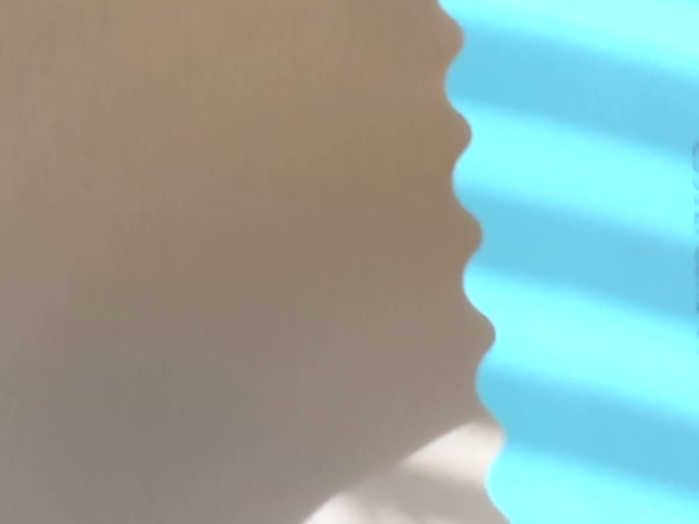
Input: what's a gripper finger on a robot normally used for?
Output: grasping and holding objects
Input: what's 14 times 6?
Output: 84
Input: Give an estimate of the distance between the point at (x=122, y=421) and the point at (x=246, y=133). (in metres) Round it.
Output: 0.05 metres
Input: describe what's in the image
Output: A bright blue ridged piece with a wavy edge fills the right side, in front of a blurry plain brownish surface with a pale patch at the bottom.
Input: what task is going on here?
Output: can't tell, no clear task visible
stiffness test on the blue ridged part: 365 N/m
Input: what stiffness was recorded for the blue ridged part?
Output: The recorded stiffness is 365 N/m.
